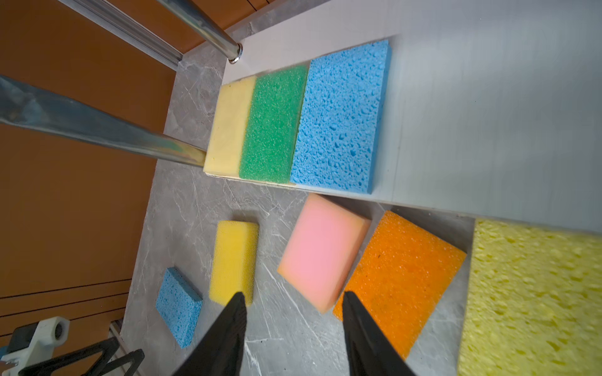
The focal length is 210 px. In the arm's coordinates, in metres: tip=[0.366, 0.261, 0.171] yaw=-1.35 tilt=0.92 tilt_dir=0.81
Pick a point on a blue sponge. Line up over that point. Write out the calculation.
Blue sponge: pixel (341, 112)
Where the gripper would land: (374, 269)
Gap right in the picture ~ 0.001 m
Gap up in the picture ~ 0.127 m
Picture right, in the arm's axes = (cos(yaw), sin(yaw)) = (cos(-1.35), sin(-1.35)) = (0.219, -0.976)
Picture up, in the arm's axes = (-sin(yaw), cos(yaw)) = (0.976, 0.219)
Move = gap right * picture right + gap up * picture up = 0.001 * (0.219, -0.976) + 0.127 * (0.976, 0.219) = (0.124, 0.027) m
Goal = tip + move = (0.366, 0.261) + (0.124, 0.027) = (0.490, 0.288) m
Length of the move = sqrt(0.124**2 + 0.027**2) = 0.127 m
Lined up before the move (within 0.02 m)? 0.127 >= 0.02, so no
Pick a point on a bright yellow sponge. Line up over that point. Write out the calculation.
Bright yellow sponge: pixel (233, 274)
Where the gripper would land: (374, 269)
Gap right in the picture ~ -0.196 m
Gap up in the picture ~ -0.018 m
Picture right, in the arm's axes = (cos(yaw), sin(yaw)) = (cos(-1.35), sin(-1.35)) = (0.219, -0.976)
Picture up, in the arm's axes = (-sin(yaw), cos(yaw)) = (0.976, 0.219)
Move = gap right * picture right + gap up * picture up = -0.196 * (0.219, -0.976) + (-0.018) * (0.976, 0.219) = (-0.060, 0.187) m
Goal = tip + move = (0.366, 0.261) + (-0.060, 0.187) = (0.306, 0.448) m
Length of the move = sqrt((-0.060)**2 + 0.187**2) = 0.196 m
Lined up before the move (within 0.02 m)? 0.196 >= 0.02, so no
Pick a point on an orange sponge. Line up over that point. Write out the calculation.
Orange sponge: pixel (408, 265)
Where the gripper would land: (374, 269)
Gap right in the picture ~ 0.029 m
Gap up in the picture ~ 0.005 m
Picture right, in the arm's axes = (cos(yaw), sin(yaw)) = (cos(-1.35), sin(-1.35)) = (0.219, -0.976)
Picture up, in the arm's axes = (-sin(yaw), cos(yaw)) = (0.976, 0.219)
Move = gap right * picture right + gap up * picture up = 0.029 * (0.219, -0.976) + 0.005 * (0.976, 0.219) = (0.011, -0.027) m
Goal = tip + move = (0.366, 0.261) + (0.011, -0.027) = (0.377, 0.234) m
Length of the move = sqrt(0.011**2 + (-0.027)**2) = 0.029 m
Lined up before the move (within 0.02 m)? 0.029 >= 0.02, so no
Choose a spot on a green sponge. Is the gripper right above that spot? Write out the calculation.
Green sponge: pixel (270, 138)
Where the gripper would land: (374, 269)
Gap right in the picture ~ -0.076 m
Gap up in the picture ~ 0.122 m
Picture right, in the arm's axes = (cos(yaw), sin(yaw)) = (cos(-1.35), sin(-1.35)) = (0.219, -0.976)
Picture up, in the arm's axes = (-sin(yaw), cos(yaw)) = (0.976, 0.219)
Move = gap right * picture right + gap up * picture up = -0.076 * (0.219, -0.976) + 0.122 * (0.976, 0.219) = (0.102, 0.101) m
Goal = tip + move = (0.366, 0.261) + (0.102, 0.101) = (0.468, 0.362) m
Length of the move = sqrt(0.102**2 + 0.101**2) = 0.144 m
Lined up (within 0.02 m)? 0.144 >= 0.02, so no
